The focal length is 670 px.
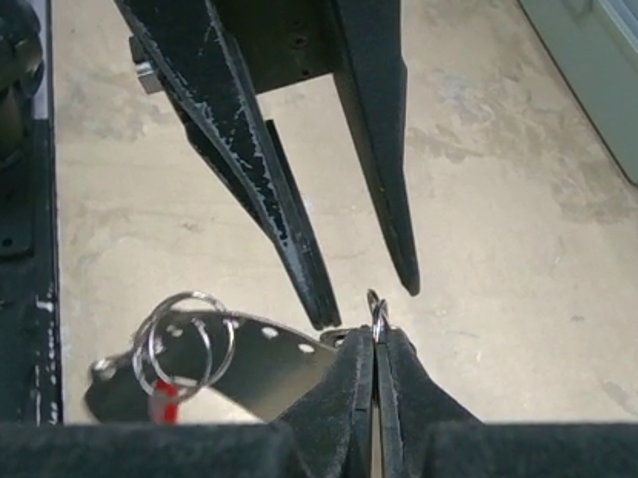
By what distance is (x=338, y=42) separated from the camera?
0.494 ft

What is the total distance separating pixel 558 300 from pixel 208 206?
0.935ft

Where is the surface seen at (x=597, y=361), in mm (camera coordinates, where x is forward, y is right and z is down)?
(491, 211, 93)

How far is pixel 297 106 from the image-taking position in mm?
598

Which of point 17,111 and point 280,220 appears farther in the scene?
point 17,111

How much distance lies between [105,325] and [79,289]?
3.4 centimetres

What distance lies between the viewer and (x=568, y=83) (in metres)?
0.67

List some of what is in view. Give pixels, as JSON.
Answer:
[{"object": "red tag", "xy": [166, 400]}, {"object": "small ring", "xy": [378, 314]}]

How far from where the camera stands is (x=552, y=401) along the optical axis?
468 millimetres

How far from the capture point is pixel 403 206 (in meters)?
0.16

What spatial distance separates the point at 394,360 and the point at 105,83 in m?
0.53

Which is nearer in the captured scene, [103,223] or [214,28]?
[214,28]

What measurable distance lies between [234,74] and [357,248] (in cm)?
38.2

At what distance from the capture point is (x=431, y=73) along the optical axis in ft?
2.13

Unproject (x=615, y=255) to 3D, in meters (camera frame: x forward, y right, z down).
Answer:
(0.550, 0.254, 0.015)

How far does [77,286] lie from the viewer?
1.560 feet

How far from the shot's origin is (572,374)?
1.584 feet

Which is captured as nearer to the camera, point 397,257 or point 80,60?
point 397,257
